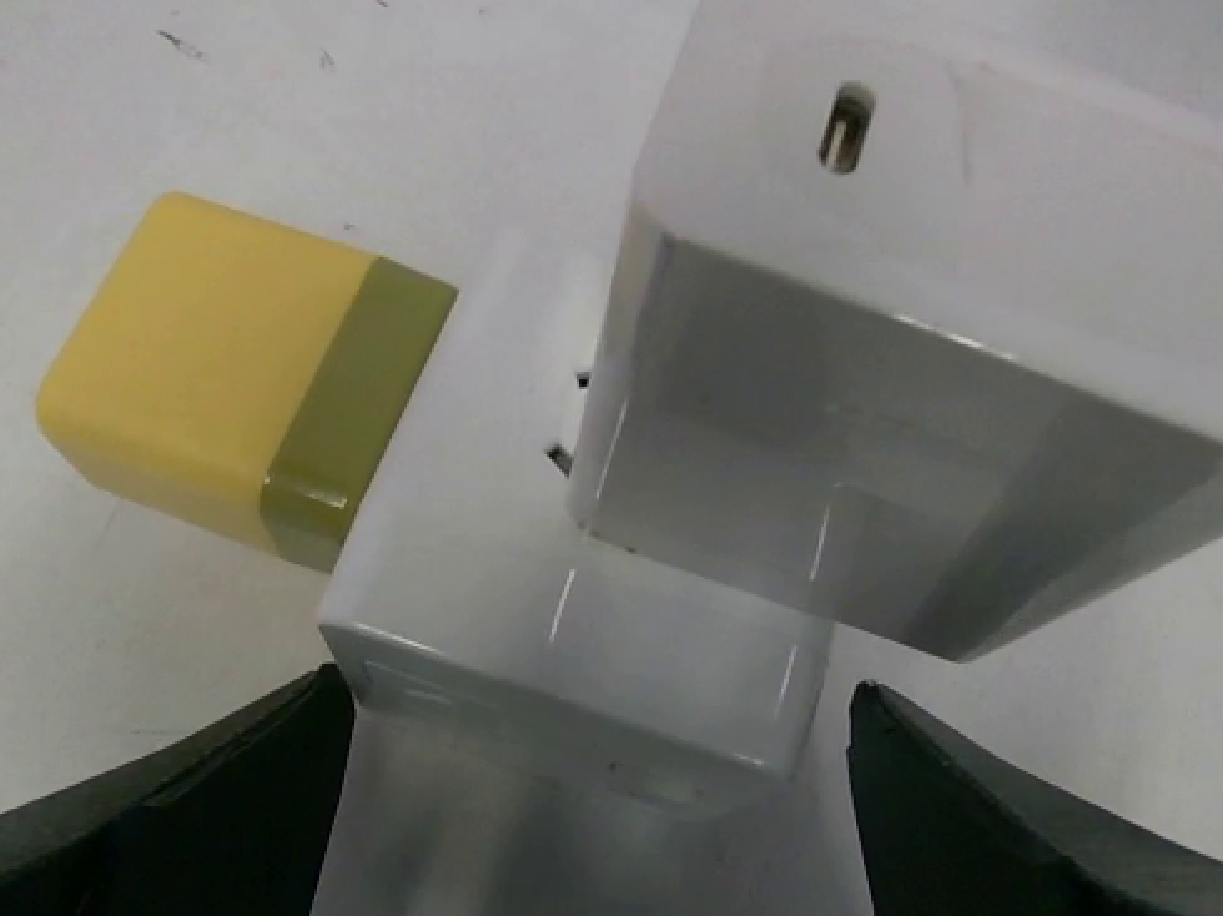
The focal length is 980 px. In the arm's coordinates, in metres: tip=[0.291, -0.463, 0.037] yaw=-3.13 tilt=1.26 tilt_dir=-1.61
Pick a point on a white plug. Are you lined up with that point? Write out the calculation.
White plug: pixel (979, 328)
Spot straight below the gripper: (596, 701)
Offset right in the image ≈ 0.015 m
Offset up in the image ≈ 0.002 m
Image right, in the arm's axes = (cos(yaw), sin(yaw)) = (cos(-3.13), sin(-3.13)) = (-1.000, -0.012)
Image up, in the arm's axes = (-sin(yaw), cos(yaw)) = (0.012, -1.000)
Move = offset right · image right + offset up · image up = 0.015 · (-1.000, -0.012) + 0.002 · (0.012, -1.000) = (-0.015, -0.002) m
Target = tip + move = (0.291, -0.463) + (-0.015, -0.002) = (0.276, -0.465) m
Distance to move = √((-0.015)² + (-0.002)²) = 0.015 m
Lined up (within 0.02 m)? 0.015 < 0.02, so yes
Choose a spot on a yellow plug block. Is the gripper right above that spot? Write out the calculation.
Yellow plug block: pixel (230, 380)
Spot straight below the gripper: (596, 701)
Offset right in the image ≈ -0.052 m
Offset up in the image ≈ 0.032 m
Image right, in the arm's axes = (cos(yaw), sin(yaw)) = (cos(-3.13), sin(-3.13)) = (-1.000, -0.012)
Image up, in the arm's axes = (-sin(yaw), cos(yaw)) = (0.012, -1.000)
Move = offset right · image right + offset up · image up = -0.052 · (-1.000, -0.012) + 0.032 · (0.012, -1.000) = (0.052, -0.031) m
Target = tip + move = (0.291, -0.463) + (0.052, -0.031) = (0.343, -0.494) m
Distance to move = √(0.052² + (-0.031)²) = 0.061 m
Lined up (within 0.02 m)? 0.061 ≥ 0.02, so no
